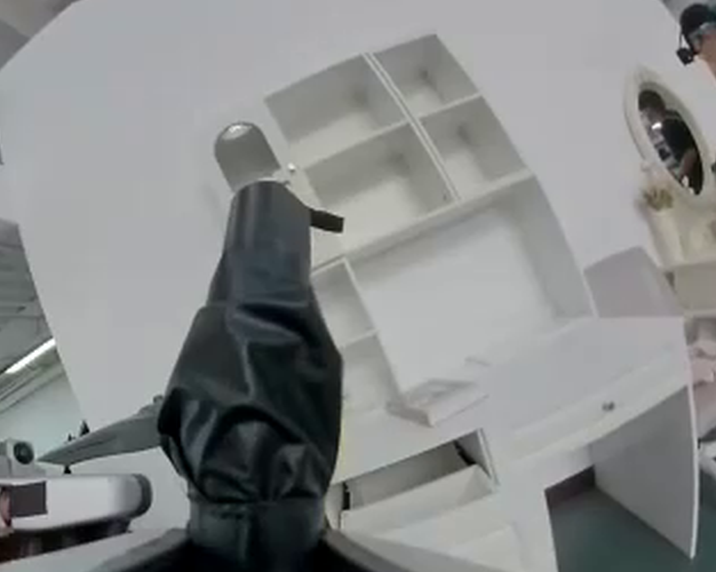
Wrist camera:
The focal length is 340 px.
camera to pixel 504,172 distance pls
a. 2.9 meters b. 6.4 meters c. 13.8 meters d. 1.4 meters
d

What's the distance from my viewpoint to pixel 447,538?
a. 1.5 meters b. 0.8 meters c. 0.3 meters d. 0.5 meters
d

How much distance separates the camera from pixel 456,104?
a. 1.8 meters b. 2.7 meters c. 4.0 meters d. 1.2 meters
d

what depth is pixel 524,442 at
a. 0.2 meters b. 0.4 meters c. 0.7 meters
c

